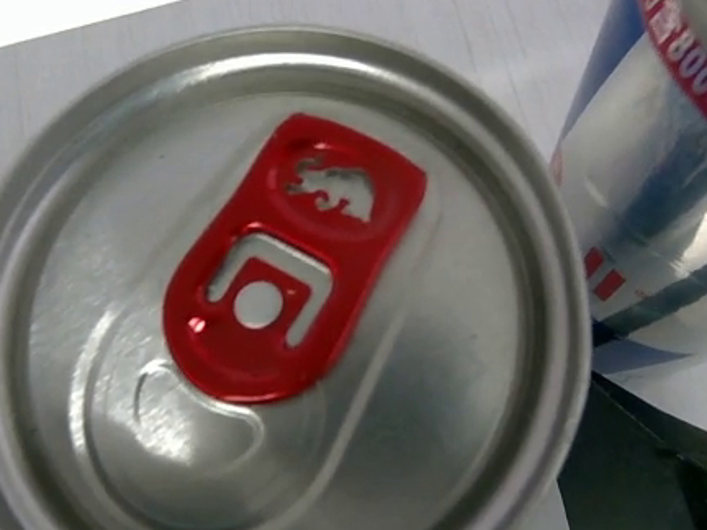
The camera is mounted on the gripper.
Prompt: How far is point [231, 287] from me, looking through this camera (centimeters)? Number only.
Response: 7.6

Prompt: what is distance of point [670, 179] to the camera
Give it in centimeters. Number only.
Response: 7.7

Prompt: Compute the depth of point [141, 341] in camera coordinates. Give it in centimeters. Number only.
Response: 7.5

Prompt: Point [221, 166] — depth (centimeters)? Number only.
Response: 8.1

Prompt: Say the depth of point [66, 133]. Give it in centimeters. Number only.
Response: 7.9

